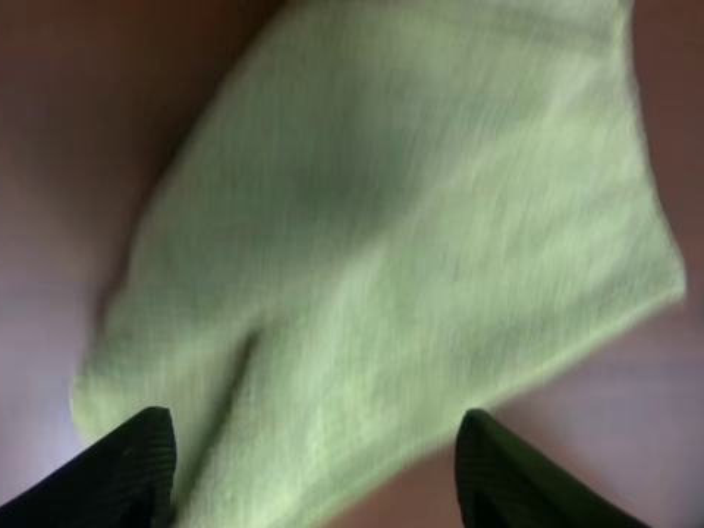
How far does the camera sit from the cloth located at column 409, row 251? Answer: 8.1 inches
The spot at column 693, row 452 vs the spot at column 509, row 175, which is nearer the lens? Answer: the spot at column 509, row 175
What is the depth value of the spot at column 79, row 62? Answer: 5.6 inches
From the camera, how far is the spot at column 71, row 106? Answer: 5.6 inches
